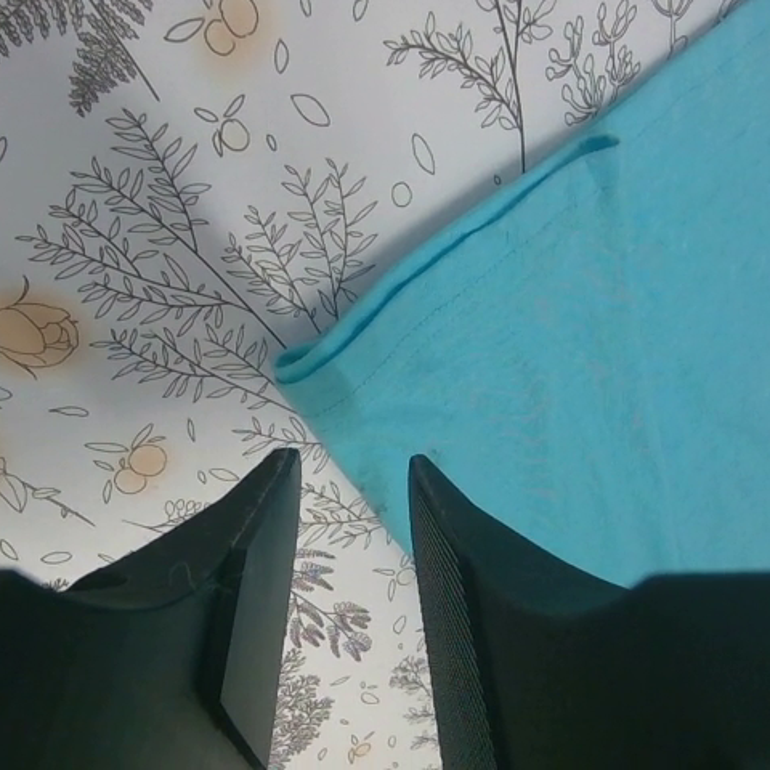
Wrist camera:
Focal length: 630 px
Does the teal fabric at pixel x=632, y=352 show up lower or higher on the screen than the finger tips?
Higher.
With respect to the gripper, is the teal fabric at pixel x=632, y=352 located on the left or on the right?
Right.
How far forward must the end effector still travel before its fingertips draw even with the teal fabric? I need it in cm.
About 6.9 centimeters.
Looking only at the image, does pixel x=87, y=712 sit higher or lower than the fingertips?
Lower.
